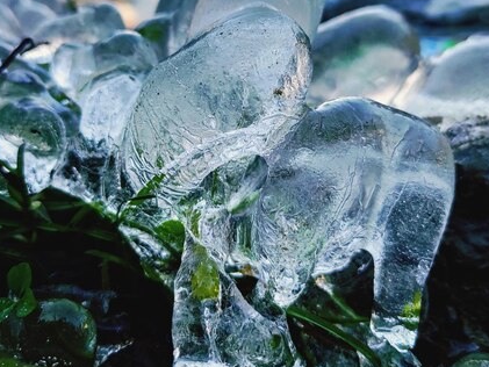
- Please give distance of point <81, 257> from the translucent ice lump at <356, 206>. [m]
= 0.091
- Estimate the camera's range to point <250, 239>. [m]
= 0.298
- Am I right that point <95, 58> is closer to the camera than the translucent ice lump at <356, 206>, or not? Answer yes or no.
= No.
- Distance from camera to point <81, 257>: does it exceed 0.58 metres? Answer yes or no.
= No.
